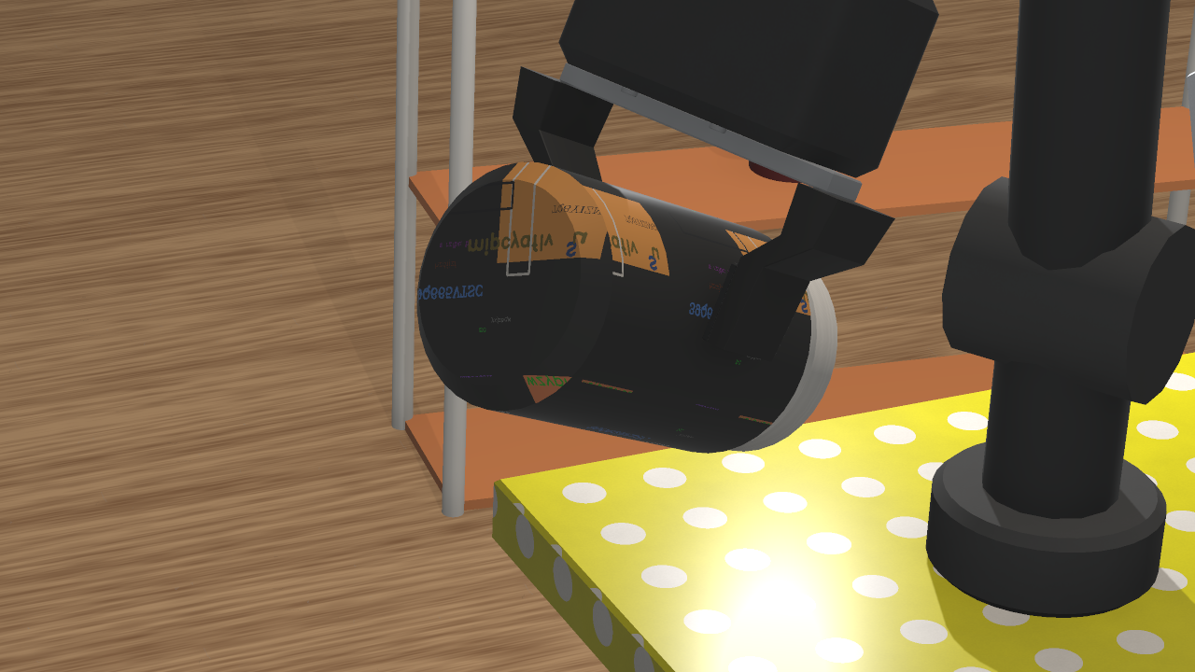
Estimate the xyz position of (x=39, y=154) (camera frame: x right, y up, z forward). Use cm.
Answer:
(-58.7, 19.1, 316.6)

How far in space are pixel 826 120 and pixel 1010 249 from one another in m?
0.327

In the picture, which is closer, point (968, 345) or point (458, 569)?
point (968, 345)

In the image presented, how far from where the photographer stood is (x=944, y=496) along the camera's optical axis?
46.20 inches

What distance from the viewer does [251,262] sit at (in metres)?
2.936

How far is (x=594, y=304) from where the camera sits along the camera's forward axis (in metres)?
0.791

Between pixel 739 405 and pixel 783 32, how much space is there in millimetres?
111

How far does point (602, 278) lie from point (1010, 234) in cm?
36.8

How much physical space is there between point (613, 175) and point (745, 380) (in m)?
1.705

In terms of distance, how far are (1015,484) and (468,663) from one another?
3.830 feet

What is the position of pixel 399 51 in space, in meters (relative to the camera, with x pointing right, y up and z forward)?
(-0.163, 0.234, 2.480)

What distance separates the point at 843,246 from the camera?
0.813m

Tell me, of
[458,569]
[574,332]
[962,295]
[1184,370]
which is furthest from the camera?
[458,569]

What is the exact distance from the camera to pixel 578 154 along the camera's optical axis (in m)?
0.880

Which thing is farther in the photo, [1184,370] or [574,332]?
[1184,370]

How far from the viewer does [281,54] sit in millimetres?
3471

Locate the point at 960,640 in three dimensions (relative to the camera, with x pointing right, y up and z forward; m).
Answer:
(0.137, -0.115, 1.140)

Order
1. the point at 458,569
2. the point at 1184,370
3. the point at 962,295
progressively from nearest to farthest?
1. the point at 962,295
2. the point at 1184,370
3. the point at 458,569

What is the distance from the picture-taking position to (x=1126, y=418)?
1.156 m

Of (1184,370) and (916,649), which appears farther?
(1184,370)

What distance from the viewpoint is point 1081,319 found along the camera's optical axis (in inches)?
43.63

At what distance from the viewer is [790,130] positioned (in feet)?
2.636

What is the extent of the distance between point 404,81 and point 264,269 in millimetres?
487
